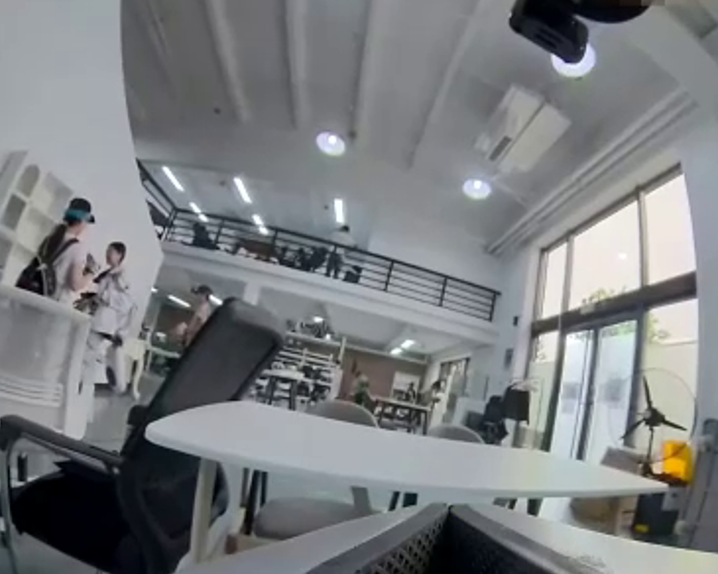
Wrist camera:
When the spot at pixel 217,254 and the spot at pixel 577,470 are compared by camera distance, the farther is the spot at pixel 217,254.
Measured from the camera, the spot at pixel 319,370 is 5.57 metres away.
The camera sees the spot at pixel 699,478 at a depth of 0.96 metres.
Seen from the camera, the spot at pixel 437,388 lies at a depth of 5.71 metres.
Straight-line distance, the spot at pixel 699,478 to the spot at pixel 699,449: 0.25 metres.
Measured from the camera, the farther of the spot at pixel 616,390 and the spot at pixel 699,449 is the spot at pixel 616,390.
